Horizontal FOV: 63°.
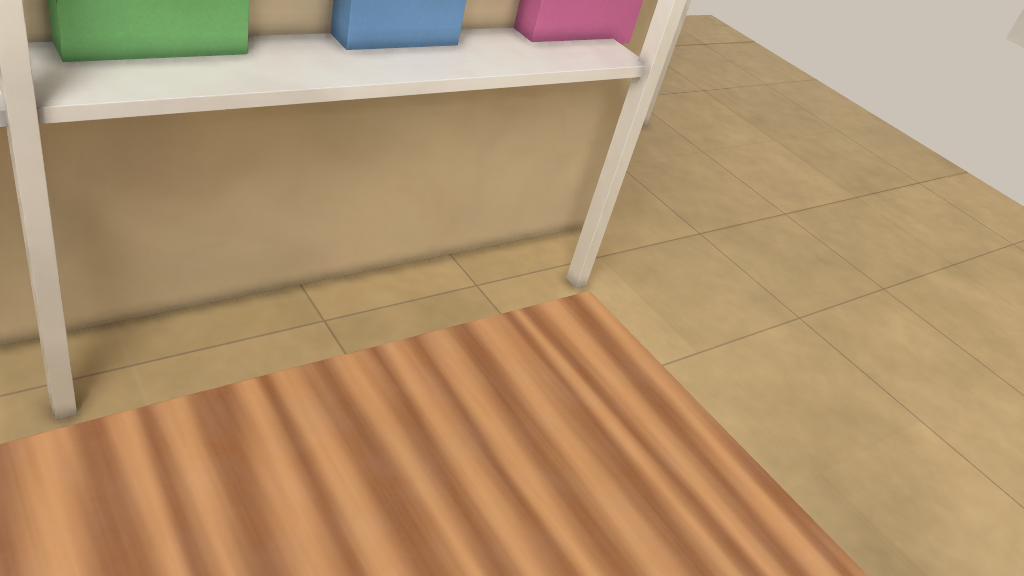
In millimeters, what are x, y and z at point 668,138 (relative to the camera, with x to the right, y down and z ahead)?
(625, -597, 3351)

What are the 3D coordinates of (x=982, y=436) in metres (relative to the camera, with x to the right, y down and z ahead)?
(1.291, 0.407, 2.301)

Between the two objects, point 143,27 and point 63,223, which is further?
point 63,223

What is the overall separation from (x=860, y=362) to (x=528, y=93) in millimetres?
1240

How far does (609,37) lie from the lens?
6.925ft

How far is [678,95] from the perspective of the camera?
12.223 feet

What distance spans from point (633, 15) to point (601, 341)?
4.730 ft

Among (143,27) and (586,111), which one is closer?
(143,27)

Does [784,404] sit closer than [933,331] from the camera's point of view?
Yes

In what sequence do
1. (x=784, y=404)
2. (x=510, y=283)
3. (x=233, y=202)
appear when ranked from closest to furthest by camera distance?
(x=233, y=202)
(x=784, y=404)
(x=510, y=283)

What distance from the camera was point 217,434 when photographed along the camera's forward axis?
0.69 m

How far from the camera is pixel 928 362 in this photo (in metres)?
2.52

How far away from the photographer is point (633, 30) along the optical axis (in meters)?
2.26

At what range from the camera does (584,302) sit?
93.9cm

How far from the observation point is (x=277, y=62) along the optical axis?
5.268 ft

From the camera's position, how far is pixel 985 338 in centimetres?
270.3

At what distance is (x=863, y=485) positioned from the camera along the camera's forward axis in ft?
6.71

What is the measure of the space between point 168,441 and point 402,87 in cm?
112.4

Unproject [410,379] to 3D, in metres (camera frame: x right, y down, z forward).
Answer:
(-0.095, 0.086, 0.785)

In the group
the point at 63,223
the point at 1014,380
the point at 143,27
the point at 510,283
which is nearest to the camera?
the point at 143,27

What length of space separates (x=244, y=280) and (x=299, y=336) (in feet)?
0.66

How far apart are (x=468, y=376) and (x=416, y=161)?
54.72 inches

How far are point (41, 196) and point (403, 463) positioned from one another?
100.0 centimetres
